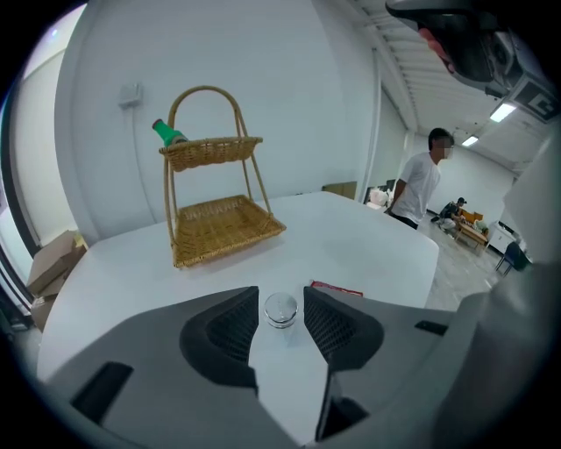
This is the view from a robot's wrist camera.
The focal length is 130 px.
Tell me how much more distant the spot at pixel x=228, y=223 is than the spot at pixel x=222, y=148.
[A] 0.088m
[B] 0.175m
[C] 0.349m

B

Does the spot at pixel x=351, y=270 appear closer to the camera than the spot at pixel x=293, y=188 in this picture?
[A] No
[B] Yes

B

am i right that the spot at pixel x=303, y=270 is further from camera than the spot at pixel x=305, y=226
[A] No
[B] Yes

A

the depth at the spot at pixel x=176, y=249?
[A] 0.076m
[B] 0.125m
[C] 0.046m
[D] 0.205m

D

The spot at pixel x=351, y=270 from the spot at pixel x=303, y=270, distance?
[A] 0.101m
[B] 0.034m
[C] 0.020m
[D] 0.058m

A

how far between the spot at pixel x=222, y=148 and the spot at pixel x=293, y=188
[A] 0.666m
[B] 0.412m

A

